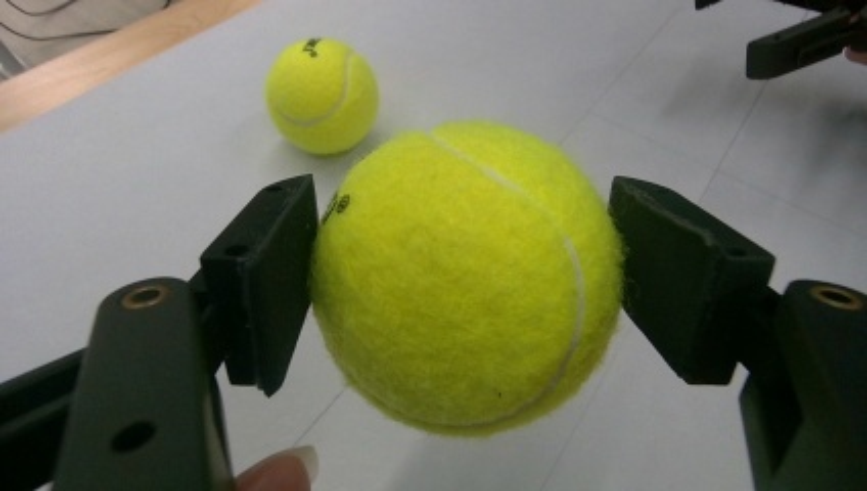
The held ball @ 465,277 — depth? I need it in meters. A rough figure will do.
0.08 m

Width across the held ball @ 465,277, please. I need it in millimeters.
66 mm

